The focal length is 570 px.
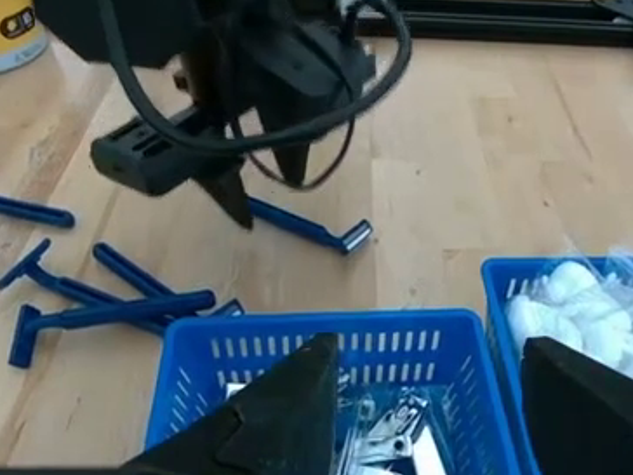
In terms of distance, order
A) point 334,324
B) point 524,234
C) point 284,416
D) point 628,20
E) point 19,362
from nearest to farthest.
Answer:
point 284,416 < point 334,324 < point 19,362 < point 524,234 < point 628,20

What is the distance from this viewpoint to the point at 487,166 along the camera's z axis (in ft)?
1.47

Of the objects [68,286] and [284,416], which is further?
[68,286]

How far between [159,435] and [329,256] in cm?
17.5

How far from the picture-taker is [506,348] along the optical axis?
25.9cm

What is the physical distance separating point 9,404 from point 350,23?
10.62 inches

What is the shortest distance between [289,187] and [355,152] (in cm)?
6.9

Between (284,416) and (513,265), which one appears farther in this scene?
(513,265)

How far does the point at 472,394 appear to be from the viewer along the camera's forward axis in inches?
10.35

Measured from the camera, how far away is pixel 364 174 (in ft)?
1.44

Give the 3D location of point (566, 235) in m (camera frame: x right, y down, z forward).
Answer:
(0.180, -0.001, 0.390)

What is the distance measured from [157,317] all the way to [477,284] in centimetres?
20.1

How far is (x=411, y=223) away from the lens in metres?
0.40

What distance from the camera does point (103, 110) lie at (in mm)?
502

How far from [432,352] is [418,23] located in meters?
0.41

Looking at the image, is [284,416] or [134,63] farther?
[134,63]

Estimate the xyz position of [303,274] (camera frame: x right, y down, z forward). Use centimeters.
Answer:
(-0.8, 2.4, 37.0)

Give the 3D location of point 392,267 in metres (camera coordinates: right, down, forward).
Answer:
(0.051, 0.020, 0.372)

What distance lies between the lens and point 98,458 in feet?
0.94

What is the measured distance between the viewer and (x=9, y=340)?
337 mm

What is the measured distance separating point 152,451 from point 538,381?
0.202 feet

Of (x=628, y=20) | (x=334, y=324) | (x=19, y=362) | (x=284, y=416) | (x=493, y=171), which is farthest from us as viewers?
(x=628, y=20)

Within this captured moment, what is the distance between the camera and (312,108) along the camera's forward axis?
0.934 feet
